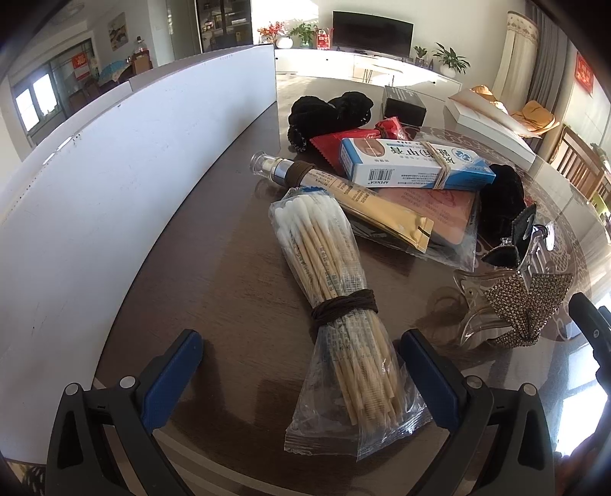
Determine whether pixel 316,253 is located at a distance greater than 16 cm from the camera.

No.

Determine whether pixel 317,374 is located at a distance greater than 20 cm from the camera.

No.

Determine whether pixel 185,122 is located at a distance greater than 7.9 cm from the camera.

Yes.

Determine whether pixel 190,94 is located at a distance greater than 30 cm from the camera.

No.

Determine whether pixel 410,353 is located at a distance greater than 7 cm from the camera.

Yes.

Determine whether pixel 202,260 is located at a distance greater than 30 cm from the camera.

No.

